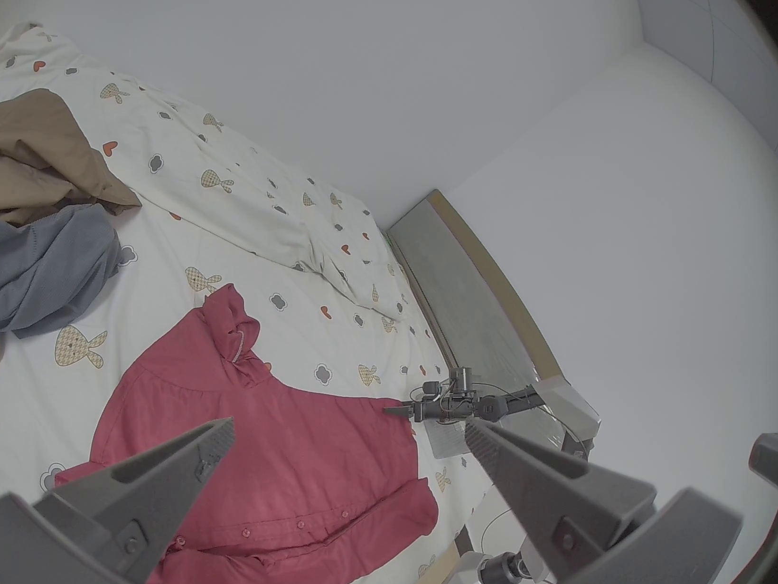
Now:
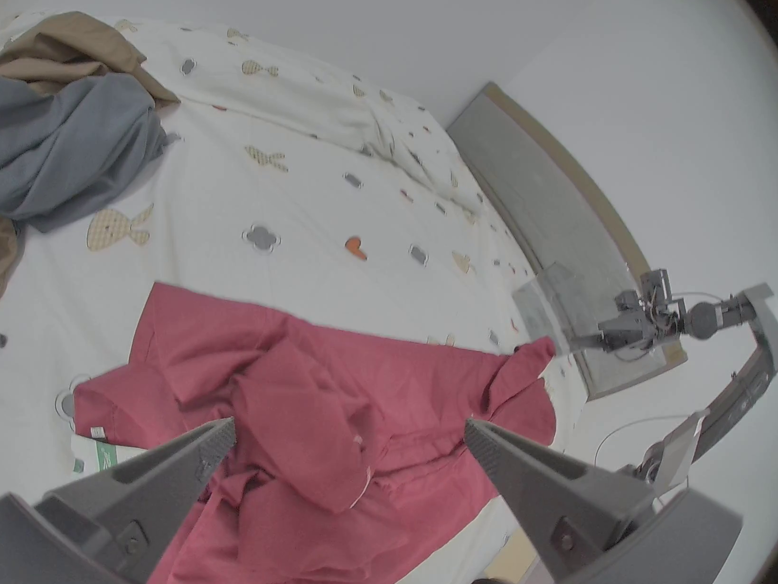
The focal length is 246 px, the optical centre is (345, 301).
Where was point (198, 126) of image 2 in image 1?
[152, 238]
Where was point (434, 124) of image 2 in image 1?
[374, 229]
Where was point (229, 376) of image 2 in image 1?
hidden
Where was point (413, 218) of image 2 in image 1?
[326, 336]
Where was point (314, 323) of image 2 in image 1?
hidden
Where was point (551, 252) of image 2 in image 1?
[466, 351]
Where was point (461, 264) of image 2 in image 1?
[365, 377]
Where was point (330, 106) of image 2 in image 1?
[272, 226]
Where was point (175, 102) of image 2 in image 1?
[136, 207]
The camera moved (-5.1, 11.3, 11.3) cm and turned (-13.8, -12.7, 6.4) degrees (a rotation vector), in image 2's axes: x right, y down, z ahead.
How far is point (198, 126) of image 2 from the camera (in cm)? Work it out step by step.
In image 1: (152, 238)
Lens distortion: too large to triangulate
Depth: about 32.3 cm
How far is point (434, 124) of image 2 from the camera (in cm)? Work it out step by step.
In image 1: (374, 229)
Lens distortion: too large to triangulate
Depth: about 82.0 cm
